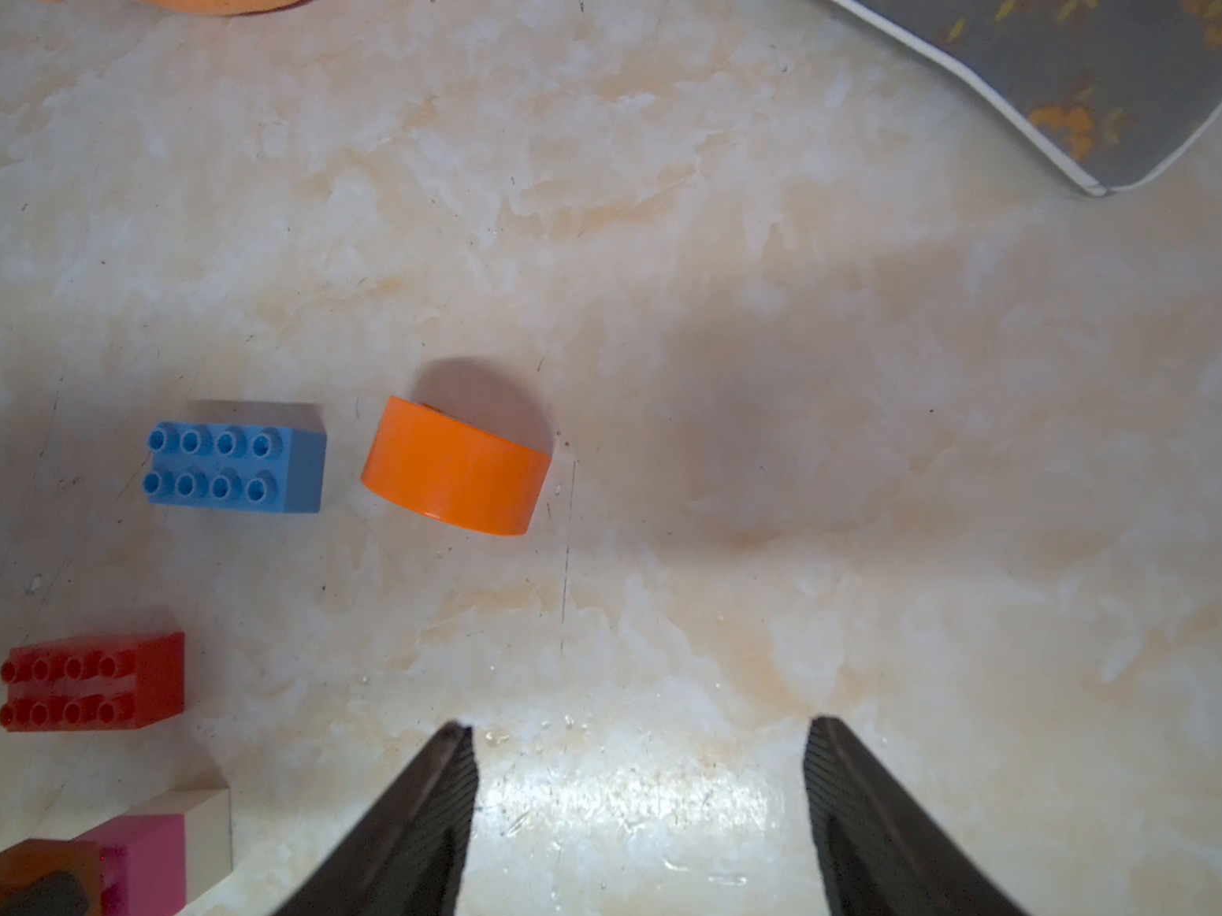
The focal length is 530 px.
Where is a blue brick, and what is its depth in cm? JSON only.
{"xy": [216, 464], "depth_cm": 21.4}
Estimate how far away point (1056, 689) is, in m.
0.18
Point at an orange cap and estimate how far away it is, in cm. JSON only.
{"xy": [442, 467], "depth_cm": 18.1}
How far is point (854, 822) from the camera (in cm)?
7.7
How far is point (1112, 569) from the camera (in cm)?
18.0
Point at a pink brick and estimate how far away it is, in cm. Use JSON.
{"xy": [143, 841], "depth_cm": 18.9}
